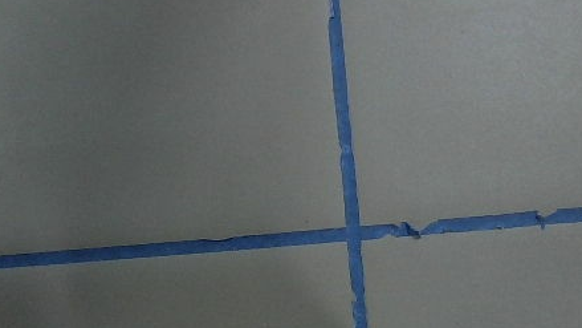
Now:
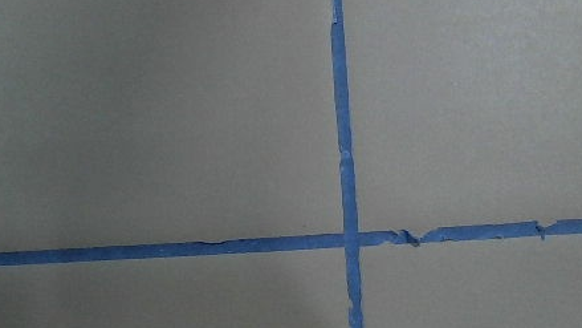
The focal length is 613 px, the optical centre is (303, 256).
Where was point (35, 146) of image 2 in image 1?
[41, 149]
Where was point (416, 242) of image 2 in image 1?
[417, 234]
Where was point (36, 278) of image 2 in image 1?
[47, 278]
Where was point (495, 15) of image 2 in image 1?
[492, 4]
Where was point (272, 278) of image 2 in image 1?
[276, 273]
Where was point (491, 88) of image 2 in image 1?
[489, 78]
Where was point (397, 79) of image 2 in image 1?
[395, 71]
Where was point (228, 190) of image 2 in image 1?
[231, 188]
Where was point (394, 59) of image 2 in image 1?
[392, 51]
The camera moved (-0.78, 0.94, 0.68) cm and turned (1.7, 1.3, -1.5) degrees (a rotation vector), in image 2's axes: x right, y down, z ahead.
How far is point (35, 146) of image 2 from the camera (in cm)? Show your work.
In image 1: (41, 149)
Lens distortion: small
With the camera's turn undone = (41, 149) rotated by (-1.7, -1.3, 1.5) degrees = (28, 160)
Parallax in y = 160 - 146 = 14 px
Pixels from centre = 160 - 256 = -96 px
Depth = (focal length × move down - pixels from centre × move ahead) / parallax = (613 × 0.94 - (-96) × 0.68) / 14 = (576.22 - (-65.28)) / 14 = 641.5 / 14 = 45.8 cm
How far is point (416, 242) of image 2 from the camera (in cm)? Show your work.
In image 1: (417, 234)
Lens distortion: small
With the camera's turn undone = (417, 234) rotated by (-1.7, -1.3, 1.5) degrees = (403, 255)
Parallax in x = 403 - 416 = -13 px
Pixels from centre = 403 - 303 = 100 px
Depth = (focal length × move right - pixels from centre × move ahead) / parallax = (613 × (-0.78) - 100 × 0.68) / (-13) = (-478.14 - 68) / (-13) = -546.14 / (-13) = 42.0 cm
